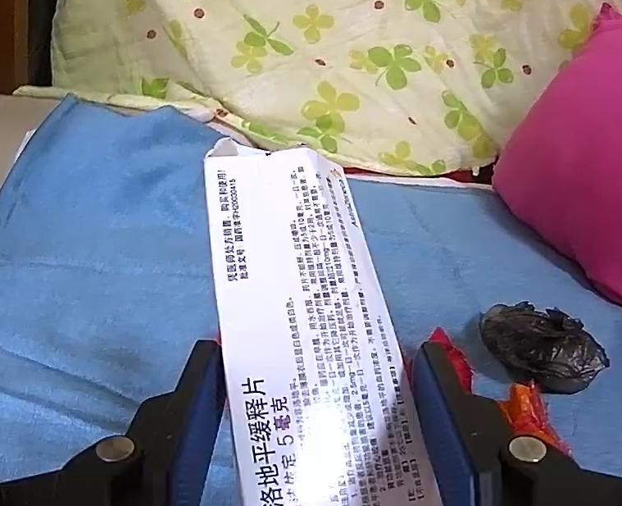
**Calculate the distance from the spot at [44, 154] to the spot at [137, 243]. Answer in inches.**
7.4 in

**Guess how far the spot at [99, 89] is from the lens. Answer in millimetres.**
919 mm

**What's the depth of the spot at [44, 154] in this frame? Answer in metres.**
0.547 m

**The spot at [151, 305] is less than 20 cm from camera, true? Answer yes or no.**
No

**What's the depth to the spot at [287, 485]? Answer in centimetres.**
9.6 cm

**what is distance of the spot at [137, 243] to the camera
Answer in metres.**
0.501 m

